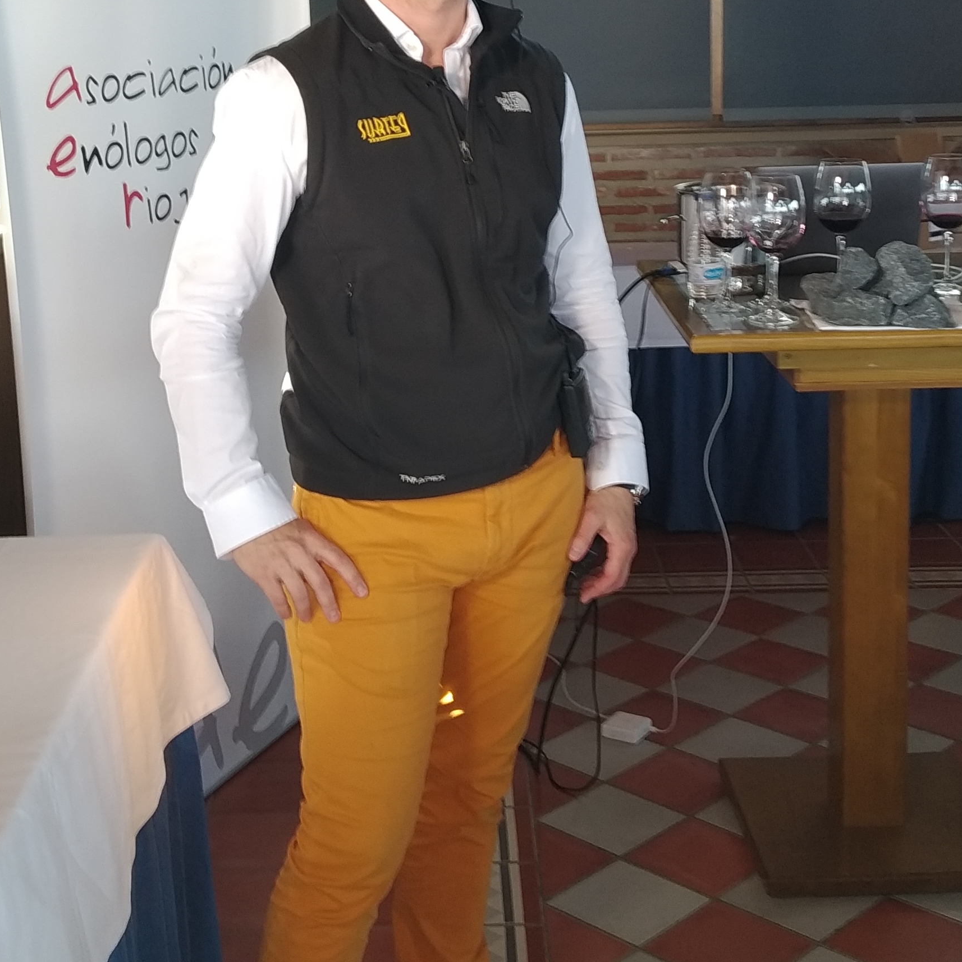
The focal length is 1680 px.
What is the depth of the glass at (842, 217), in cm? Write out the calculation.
Edges: (842, 163), (840, 276)
True span ≈ 19.1 cm
Span in pixels = √((842 - 840)² + (276 - 163)²) = 113 px
Distance from the camera = focal length · true span / span in pixels = 1680 · 19.1 / 113 = 284.0 cm
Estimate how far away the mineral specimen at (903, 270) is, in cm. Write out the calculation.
Edges: (899, 241), (899, 307)
True span ≈ 10.5 cm
Span in pixels = 307 - 241 = 66 px
Distance from the camera = focal length · true span / span in pixels = 1680 · 10.5 / 66 = 267.3 cm
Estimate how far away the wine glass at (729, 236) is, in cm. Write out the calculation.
Edges: (731, 172), (728, 290)
True span ≈ 19.4 cm
Span in pixels = √((731 - 728)² + (290 - 172)²) = 118 px
Distance from the camera = focal length · true span / span in pixels = 1680 · 19.4 / 118 = 276.2 cm
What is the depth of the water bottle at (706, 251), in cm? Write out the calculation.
Edges: (708, 187), (708, 300)
True span ≈ 19.3 cm
Span in pixels = 300 - 187 = 113 px
Distance from the camera = focal length · true span / span in pixels = 1680 · 19.3 / 113 = 286.9 cm
